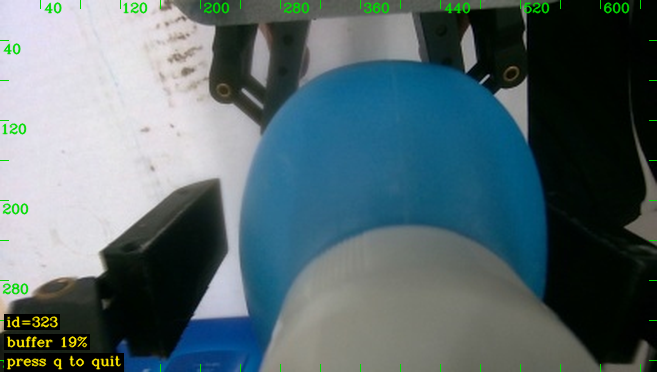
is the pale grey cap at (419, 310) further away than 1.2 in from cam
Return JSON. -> {"answer": true}
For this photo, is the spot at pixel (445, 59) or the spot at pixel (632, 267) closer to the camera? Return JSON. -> {"answer": "spot at pixel (632, 267)"}
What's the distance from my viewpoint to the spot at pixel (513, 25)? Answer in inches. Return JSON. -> {"answer_in": 3.9}
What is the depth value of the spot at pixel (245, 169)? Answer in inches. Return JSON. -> {"answer_in": 10.7}
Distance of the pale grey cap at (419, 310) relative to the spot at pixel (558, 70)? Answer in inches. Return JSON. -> {"answer_in": 14.1}
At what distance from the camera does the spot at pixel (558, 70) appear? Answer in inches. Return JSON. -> {"answer_in": 12.3}
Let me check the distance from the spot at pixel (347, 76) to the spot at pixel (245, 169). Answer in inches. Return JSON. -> {"answer_in": 8.1}
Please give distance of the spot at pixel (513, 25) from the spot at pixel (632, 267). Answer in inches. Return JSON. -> {"answer_in": 2.9}
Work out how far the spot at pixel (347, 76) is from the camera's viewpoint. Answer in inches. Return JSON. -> {"answer_in": 3.0}
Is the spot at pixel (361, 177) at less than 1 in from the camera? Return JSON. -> {"answer": false}
